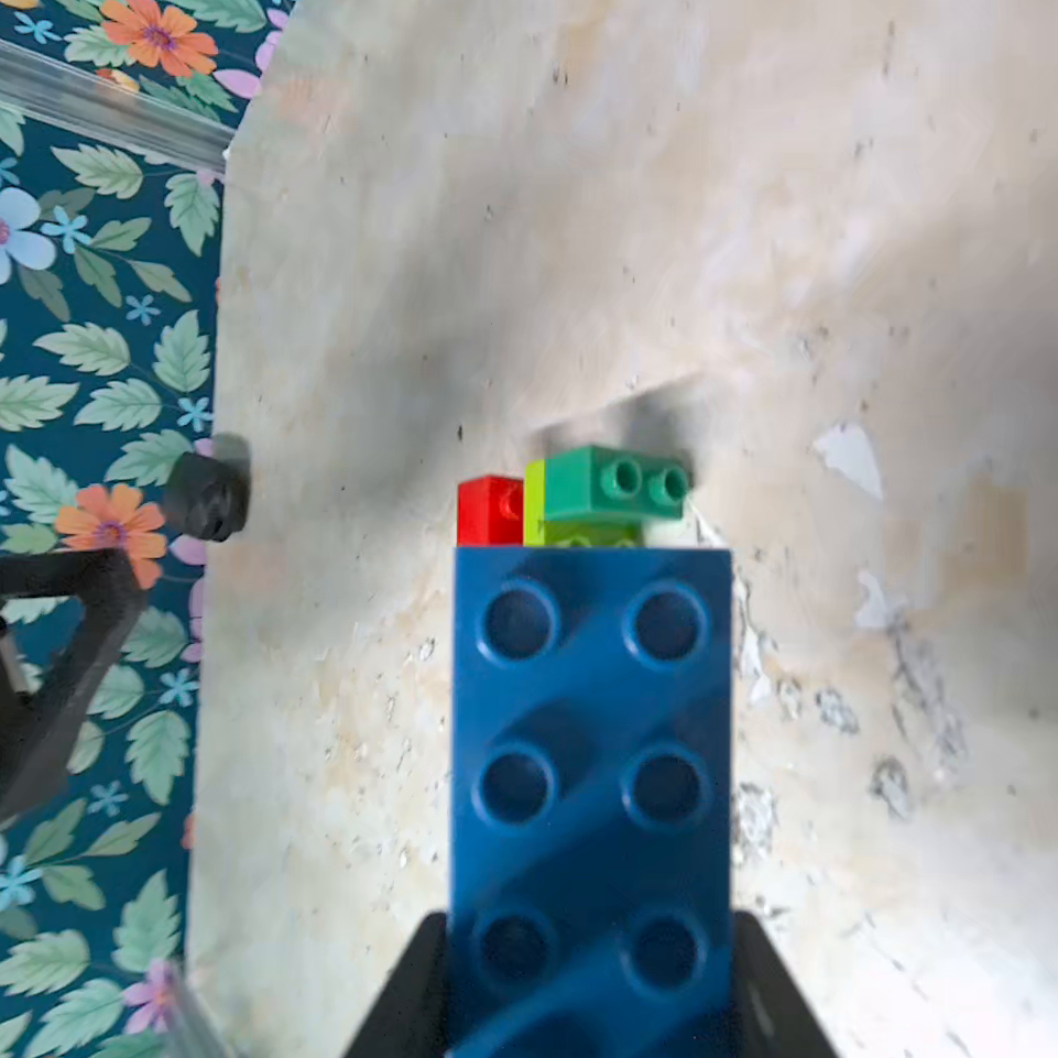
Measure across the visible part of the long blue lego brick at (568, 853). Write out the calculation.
True span ~ 3.0 cm
Edges: (451, 853), (728, 855)
Apparent span = sqrt((728 - 451)**2 + (855 - 853)**2) = 277 px
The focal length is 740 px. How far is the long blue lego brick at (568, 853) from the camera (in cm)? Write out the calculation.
Distance from the camera = focal length * true span / apparent span = 740 * 3.0 / 277 = 8.0 cm
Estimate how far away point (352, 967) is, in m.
0.343
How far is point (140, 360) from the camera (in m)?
0.730
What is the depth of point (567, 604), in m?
0.083
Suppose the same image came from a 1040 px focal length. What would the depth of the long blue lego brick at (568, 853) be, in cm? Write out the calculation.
Distance from the camera = focal length * true span / apparent span = 1040 * 3.0 / 277 = 11.3 cm
